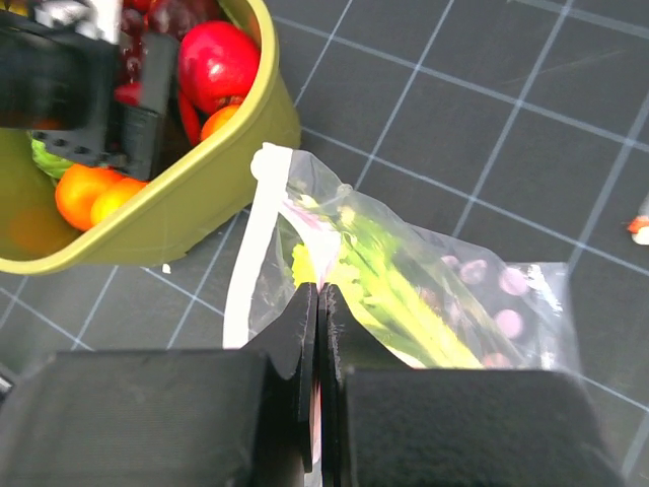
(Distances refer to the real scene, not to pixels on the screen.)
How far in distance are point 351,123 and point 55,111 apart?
0.880 ft

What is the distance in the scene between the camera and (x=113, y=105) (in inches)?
10.22

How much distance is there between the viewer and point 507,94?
0.392 meters

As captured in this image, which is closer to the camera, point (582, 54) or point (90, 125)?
point (90, 125)

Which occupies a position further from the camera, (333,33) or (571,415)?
(333,33)

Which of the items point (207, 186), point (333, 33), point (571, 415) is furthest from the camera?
point (333, 33)

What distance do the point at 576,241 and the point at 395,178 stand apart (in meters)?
0.177

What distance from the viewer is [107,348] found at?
0.435m

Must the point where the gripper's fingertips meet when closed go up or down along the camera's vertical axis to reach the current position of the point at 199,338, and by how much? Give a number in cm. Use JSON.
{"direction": "down", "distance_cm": 8.2}

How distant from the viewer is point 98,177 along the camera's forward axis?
36.1 centimetres

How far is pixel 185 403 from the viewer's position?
0.032 m

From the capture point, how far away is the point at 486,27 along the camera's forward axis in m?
0.406

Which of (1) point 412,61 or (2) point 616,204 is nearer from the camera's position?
(2) point 616,204

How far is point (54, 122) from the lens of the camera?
0.239m

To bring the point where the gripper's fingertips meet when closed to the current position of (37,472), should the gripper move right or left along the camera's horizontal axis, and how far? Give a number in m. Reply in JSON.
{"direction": "left", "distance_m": 0.018}

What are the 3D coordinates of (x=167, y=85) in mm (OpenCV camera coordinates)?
(-110, -110, 275)

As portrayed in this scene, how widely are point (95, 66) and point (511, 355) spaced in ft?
1.235

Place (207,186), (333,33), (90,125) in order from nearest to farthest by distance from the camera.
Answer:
(90,125), (207,186), (333,33)

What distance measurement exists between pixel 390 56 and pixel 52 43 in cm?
31.0

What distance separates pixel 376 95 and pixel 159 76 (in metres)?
0.227

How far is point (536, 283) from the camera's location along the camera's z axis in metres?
0.357

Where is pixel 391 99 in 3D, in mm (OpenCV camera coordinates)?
(69, -149, 414)

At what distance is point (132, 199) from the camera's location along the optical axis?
0.861 feet

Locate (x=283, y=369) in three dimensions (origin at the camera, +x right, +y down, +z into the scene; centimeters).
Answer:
(-0.7, 2.1, 6.7)

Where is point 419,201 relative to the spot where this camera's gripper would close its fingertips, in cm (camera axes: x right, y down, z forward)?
(9.5, -5.9, 24.5)

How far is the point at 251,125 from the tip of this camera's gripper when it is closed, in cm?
15.8

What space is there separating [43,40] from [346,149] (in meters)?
0.265
